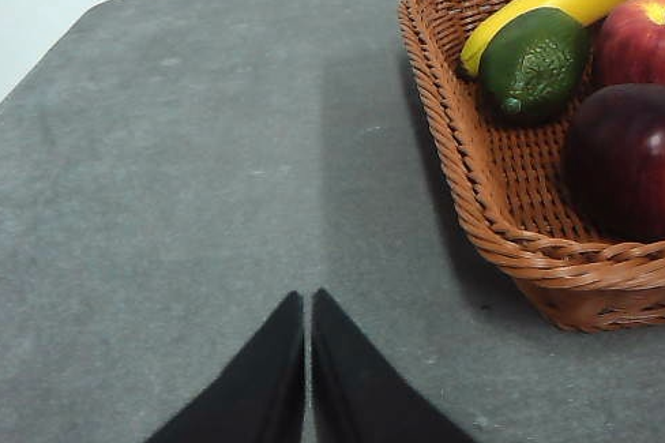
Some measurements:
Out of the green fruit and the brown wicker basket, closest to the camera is the brown wicker basket.
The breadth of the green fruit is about 5.4 centimetres.
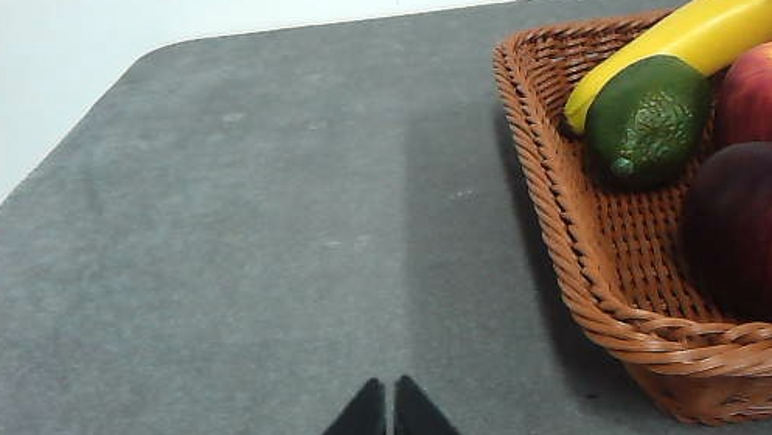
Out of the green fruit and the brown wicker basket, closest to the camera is the brown wicker basket.
